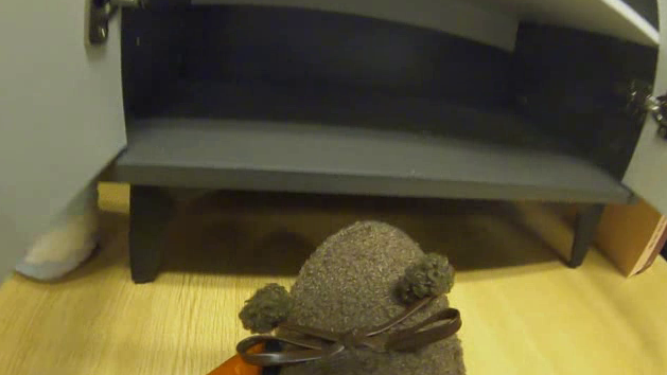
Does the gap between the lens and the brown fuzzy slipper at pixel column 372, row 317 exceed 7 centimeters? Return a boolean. True
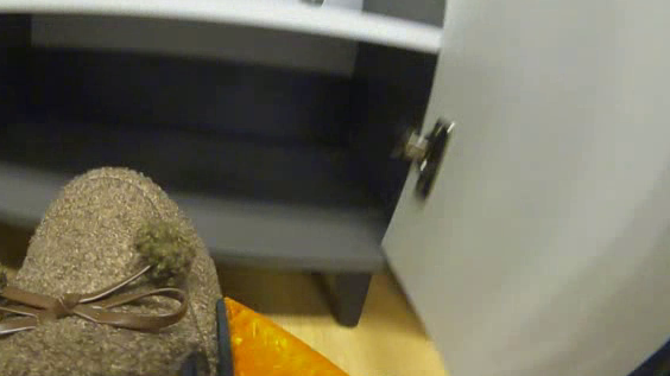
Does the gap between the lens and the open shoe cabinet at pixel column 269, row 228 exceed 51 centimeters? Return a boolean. False
